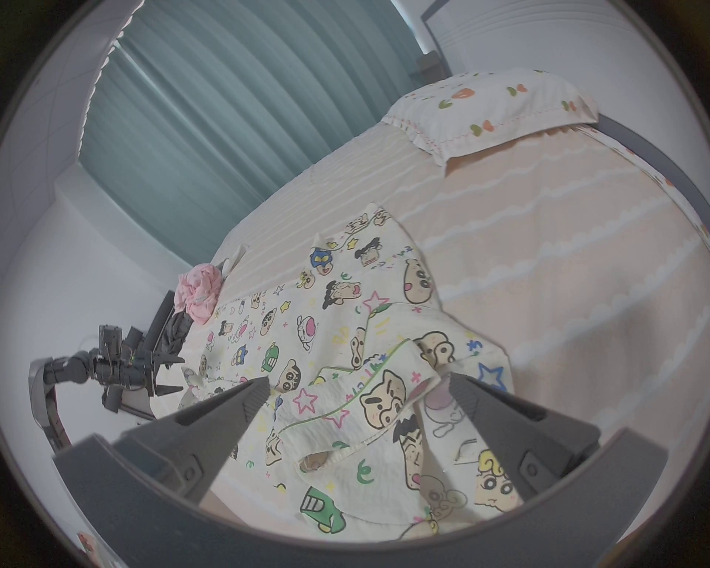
> Let me know the depth of the surface at (340, 327).
21.8 centimetres
> Please estimate how far the surface at (451, 312) lies from the surface at (466, 290).
2.7 centimetres
> Please tell me whether the surface at (228, 287) or the surface at (466, 290) is farther from the camera.
the surface at (228, 287)
